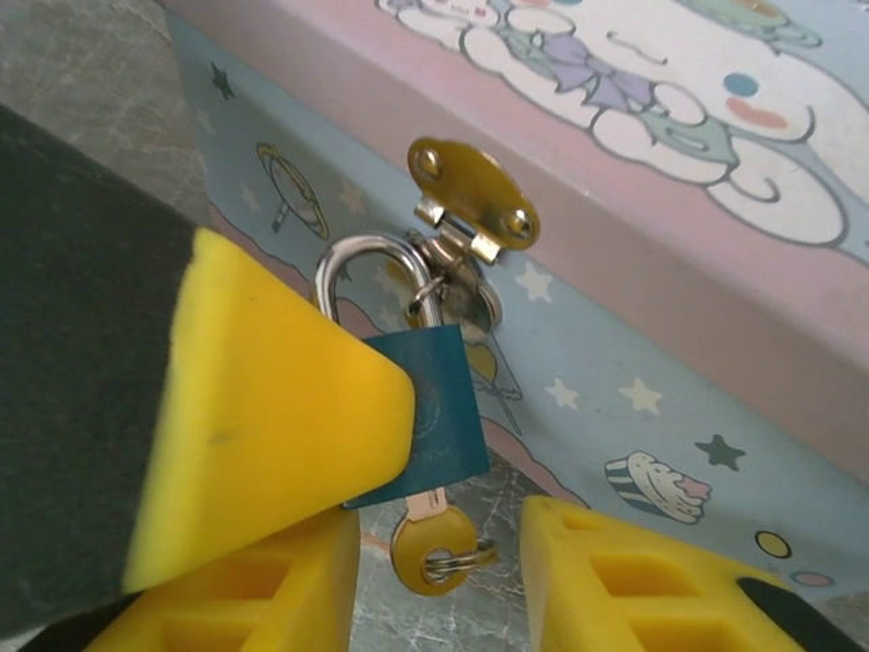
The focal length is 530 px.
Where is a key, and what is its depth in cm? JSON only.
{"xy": [429, 554], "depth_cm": 8.5}
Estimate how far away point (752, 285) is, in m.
0.061
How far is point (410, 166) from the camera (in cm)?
8.3
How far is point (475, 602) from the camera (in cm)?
15.9
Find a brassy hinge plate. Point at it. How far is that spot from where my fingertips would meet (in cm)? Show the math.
Where the fingertips would meet: pixel (442, 521), depth: about 9.3 cm
Brassy hinge plate: pixel (475, 196), depth: about 7.8 cm
Ahead = object depth - fingertip depth = 7.8 - 9.3 = -1.5 cm
Right of the fingertips: about 0.5 cm
Down from the fingertips: about -5.4 cm
Straight-line distance = sqrt(ahead^2 + right^2 + down^2) = sqrt((-1.5)^2 + 0.5^2 + (-5.4)^2) = 5.6 cm
